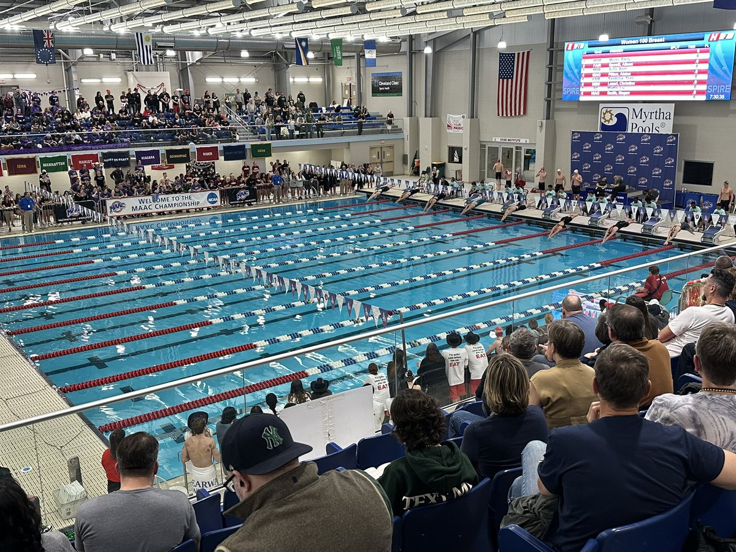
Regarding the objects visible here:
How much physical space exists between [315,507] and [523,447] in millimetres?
1555

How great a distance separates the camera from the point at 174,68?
1222 inches

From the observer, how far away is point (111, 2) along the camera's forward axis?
2169 centimetres

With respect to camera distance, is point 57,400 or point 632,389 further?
point 57,400

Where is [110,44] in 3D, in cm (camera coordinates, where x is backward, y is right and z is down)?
(-2258, -883, -793)

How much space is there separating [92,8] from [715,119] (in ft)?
67.0

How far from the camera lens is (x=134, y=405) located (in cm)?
440

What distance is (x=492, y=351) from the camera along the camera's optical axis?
6.00 metres

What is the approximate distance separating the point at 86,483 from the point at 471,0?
13.8 m

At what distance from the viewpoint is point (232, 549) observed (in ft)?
4.91

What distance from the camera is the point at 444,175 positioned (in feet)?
96.5

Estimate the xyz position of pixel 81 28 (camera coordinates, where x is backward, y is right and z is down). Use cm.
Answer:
(-2169, -941, -814)

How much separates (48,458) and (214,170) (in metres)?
23.1

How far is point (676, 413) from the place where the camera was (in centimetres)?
239

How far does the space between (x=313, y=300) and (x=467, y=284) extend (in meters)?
3.21

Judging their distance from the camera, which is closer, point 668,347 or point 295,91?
point 668,347

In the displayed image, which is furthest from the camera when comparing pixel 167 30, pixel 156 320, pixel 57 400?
pixel 167 30

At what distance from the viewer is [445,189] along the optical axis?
22.4m

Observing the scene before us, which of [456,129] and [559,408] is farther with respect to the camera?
[456,129]

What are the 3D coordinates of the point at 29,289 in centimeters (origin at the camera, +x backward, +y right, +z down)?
(-1358, -697, 27)

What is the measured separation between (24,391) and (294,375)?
513 cm

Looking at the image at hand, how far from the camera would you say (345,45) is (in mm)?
29156

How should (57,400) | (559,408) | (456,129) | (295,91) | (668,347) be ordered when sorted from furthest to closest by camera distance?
(295,91) > (456,129) > (57,400) > (668,347) > (559,408)
